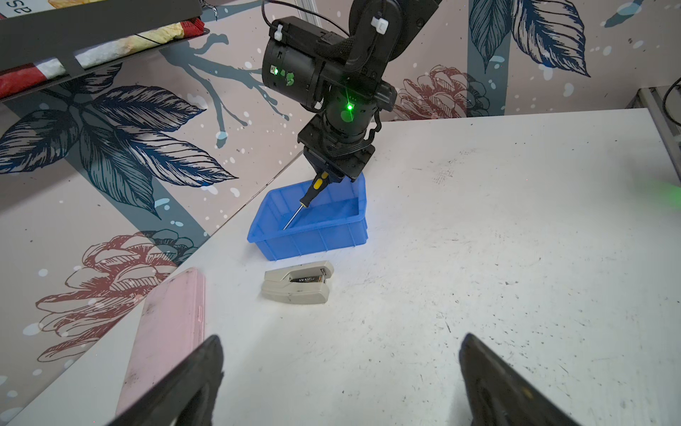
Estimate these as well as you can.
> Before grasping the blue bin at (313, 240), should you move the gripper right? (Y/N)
N.
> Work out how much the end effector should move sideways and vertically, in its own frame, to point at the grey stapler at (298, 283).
Left: 5.2 centimeters, down: 14.5 centimeters.
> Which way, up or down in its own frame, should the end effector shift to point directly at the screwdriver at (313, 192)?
Down.
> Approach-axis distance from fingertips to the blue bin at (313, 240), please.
25.8 centimeters.
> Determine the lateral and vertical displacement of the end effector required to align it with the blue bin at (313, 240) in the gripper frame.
Left: 3.7 centimeters, down: 12.5 centimeters.
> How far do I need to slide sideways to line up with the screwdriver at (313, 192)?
Left: 3.9 centimeters.
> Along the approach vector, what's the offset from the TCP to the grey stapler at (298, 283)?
19.1 centimeters.
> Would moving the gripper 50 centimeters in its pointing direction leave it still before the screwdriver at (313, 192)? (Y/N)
N.
